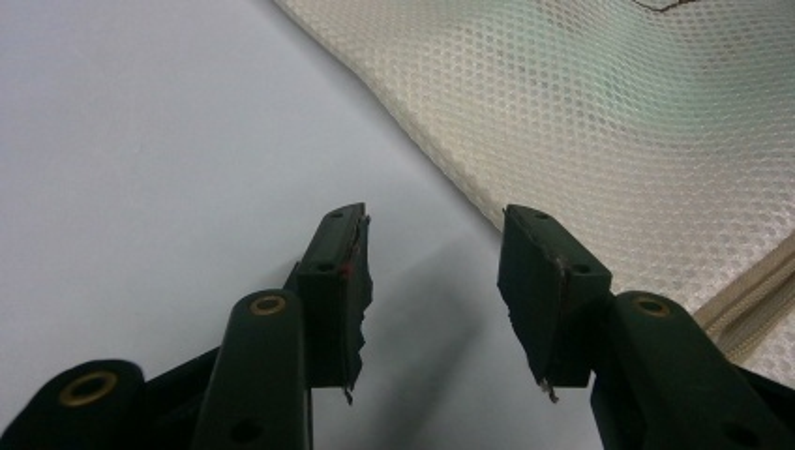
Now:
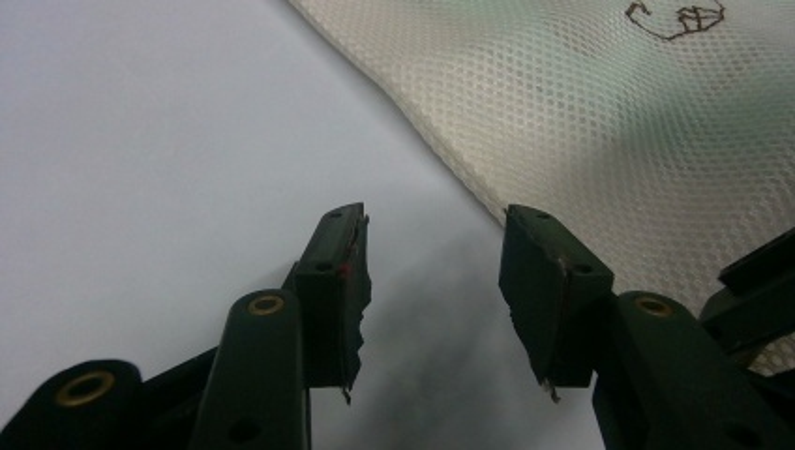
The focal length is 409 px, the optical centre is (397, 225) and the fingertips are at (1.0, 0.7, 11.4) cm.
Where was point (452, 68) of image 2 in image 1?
[429, 50]
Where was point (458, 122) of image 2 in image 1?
[435, 107]
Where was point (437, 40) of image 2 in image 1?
[413, 21]
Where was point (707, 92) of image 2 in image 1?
[703, 65]
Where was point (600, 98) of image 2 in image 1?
[587, 76]
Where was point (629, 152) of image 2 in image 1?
[618, 133]
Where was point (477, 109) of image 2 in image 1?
[455, 93]
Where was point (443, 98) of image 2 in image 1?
[419, 82]
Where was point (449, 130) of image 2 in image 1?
[425, 115]
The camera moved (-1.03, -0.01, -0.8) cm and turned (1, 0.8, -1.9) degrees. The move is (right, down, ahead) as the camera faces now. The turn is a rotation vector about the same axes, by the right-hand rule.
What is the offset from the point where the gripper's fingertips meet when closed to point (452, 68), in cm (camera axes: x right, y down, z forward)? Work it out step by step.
In image 1: (429, 50)
Lens distortion: small
Corrected for the turn = (429, 50) rotated by (-1, -0.8, 1.9) degrees = (429, 60)
Shift in x = 429 - 452 = -23 px
Pixels from centre = 429 - 397 = 32 px
Depth = (focal length * move right - pixels from centre * move ahead) / shift = (409 * (-1.03) - 32 * (-0.8)) / (-23) = (-421.27 - (-25.6)) / (-23) = -395.67 / (-23) = 17.2 cm
Right of the camera = (x - centre x) * depth / focal length = (452 - 397) * 17.2 / 409 = 2.3 cm
Down from the camera = (y - centre y) * depth / focal length = (68 - 225) * 17.2 / 409 = -6.6 cm
From the fingertips = (right, down, depth) - fingertips = (2.3, -6.6, 17.2) - (1.0, 0.7, 11.4) = (1.3, -7.3, 5.8) cm
Would the fingertips close on that exact spot? no
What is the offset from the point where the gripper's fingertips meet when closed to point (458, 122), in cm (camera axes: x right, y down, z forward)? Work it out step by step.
In image 1: (435, 107)
Lens distortion: small
Corrected for the turn = (435, 107) rotated by (-1, -0.8, 1.9) degrees = (433, 116)
Shift in x = 433 - 458 = -25 px
Pixels from centre = 433 - 397 = 36 px
Depth = (focal length * move right - pixels from centre * move ahead) / shift = (409 * (-1.03) - 36 * (-0.8)) / (-25) = (-421.27 - (-28.8)) / (-25) = -392.47 / (-25) = 15.7 cm
Right of the camera = (x - centre x) * depth / focal length = (458 - 397) * 15.7 / 409 = 2.3 cm
Down from the camera = (y - centre y) * depth / focal length = (122 - 225) * 15.7 / 409 = -4.0 cm
From the fingertips = (right, down, depth) - fingertips = (2.3, -4.0, 15.7) - (1.0, 0.7, 11.4) = (1.3, -4.7, 4.3) cm
Would the fingertips close on that exact spot? no
